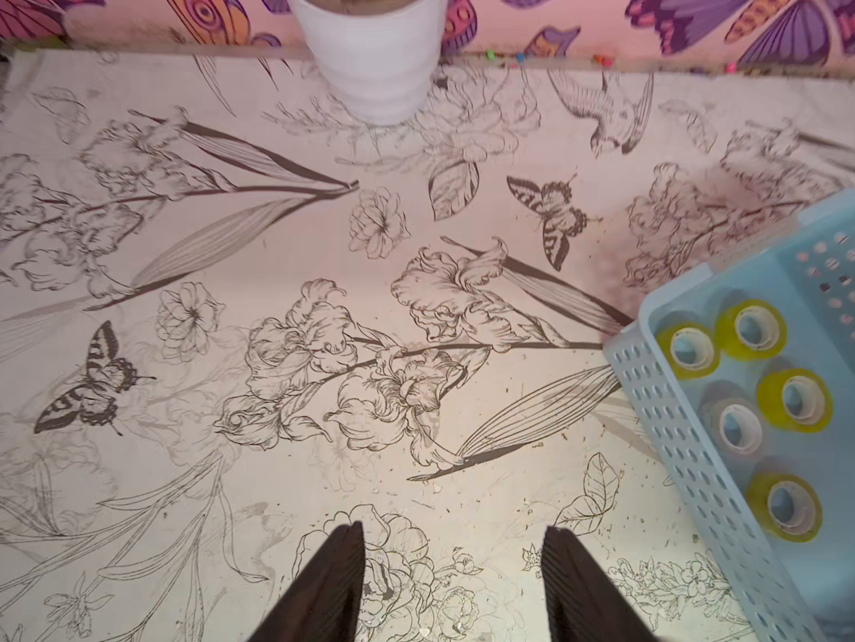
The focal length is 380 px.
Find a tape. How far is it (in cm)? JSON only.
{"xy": [792, 391], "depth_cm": 32.6}
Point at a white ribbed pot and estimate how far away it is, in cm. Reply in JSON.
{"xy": [378, 52], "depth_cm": 28.0}
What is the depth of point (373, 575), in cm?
28.5
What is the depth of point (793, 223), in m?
0.267
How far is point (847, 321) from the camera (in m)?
0.318
